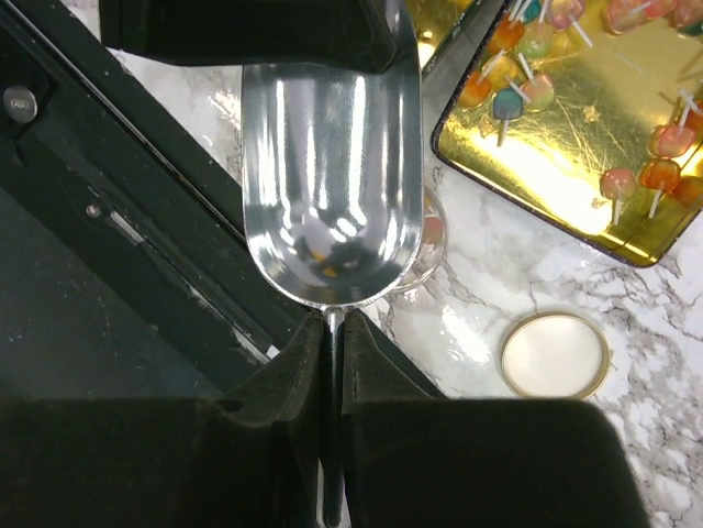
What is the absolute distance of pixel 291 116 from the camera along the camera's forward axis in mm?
146

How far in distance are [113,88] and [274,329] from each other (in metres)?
0.243

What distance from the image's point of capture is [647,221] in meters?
0.311

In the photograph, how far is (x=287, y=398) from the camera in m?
0.076

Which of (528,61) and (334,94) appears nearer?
(334,94)

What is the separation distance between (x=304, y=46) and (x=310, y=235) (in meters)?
0.058

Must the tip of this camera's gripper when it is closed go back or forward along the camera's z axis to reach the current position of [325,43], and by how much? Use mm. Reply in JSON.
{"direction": "back", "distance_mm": 18}

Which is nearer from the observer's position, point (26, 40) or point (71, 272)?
point (26, 40)

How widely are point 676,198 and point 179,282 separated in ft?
1.310

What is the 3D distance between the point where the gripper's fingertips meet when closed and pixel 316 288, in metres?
0.016

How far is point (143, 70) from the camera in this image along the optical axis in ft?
1.128

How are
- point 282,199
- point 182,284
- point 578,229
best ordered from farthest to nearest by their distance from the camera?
1. point 182,284
2. point 578,229
3. point 282,199

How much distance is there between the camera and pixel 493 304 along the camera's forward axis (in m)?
0.357

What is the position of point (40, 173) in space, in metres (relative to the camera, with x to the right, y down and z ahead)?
(-0.279, -0.083, 0.378)

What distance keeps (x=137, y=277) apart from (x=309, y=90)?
0.315 metres

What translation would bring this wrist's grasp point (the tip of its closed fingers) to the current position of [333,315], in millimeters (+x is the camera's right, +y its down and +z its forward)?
(0, -5, -15)

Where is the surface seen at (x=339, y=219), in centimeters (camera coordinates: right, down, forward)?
(-0.5, -1.6, 14.7)

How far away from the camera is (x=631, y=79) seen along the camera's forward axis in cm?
29.3

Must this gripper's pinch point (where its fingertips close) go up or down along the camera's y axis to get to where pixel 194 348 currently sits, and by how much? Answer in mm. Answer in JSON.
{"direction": "down", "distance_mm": 57}

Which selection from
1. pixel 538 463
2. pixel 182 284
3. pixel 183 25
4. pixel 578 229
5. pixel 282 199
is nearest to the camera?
pixel 538 463

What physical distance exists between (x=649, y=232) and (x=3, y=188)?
538 mm

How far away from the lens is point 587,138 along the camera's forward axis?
308mm

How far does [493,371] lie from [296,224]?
28.9 centimetres

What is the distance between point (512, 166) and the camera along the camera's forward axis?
12.58 inches

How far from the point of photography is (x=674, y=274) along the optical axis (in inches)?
13.01

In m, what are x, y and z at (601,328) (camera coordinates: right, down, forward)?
(0.202, 0.051, 0.350)

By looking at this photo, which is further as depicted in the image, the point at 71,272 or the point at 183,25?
the point at 71,272
